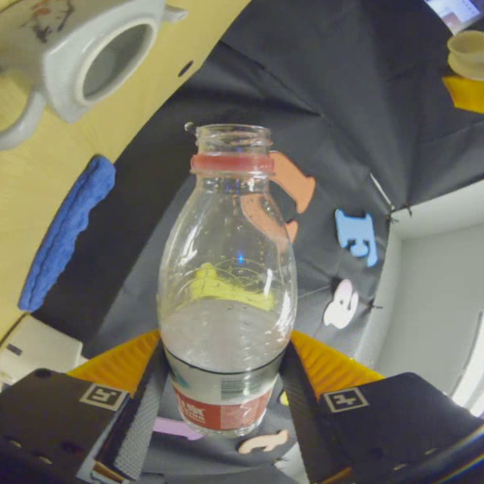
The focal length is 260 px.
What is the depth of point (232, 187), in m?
0.097
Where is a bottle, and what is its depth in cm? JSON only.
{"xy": [228, 296], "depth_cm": 9.3}
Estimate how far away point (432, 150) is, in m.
1.070
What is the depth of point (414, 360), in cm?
122.1
